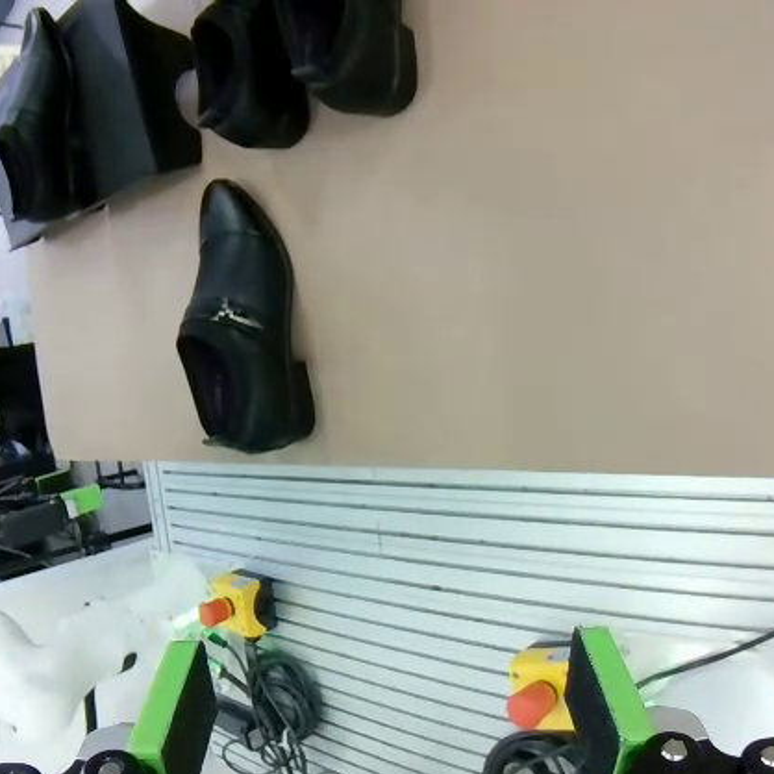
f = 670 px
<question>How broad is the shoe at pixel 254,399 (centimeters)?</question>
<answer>The shoe at pixel 254,399: about 10.1cm.</answer>
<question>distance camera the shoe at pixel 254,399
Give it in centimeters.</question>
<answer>Its depth is about 57.8cm.</answer>
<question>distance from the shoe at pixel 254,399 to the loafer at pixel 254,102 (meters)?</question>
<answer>Straight line: 0.258m.</answer>
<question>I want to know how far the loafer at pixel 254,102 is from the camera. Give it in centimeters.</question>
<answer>Maybe 50.6cm.</answer>
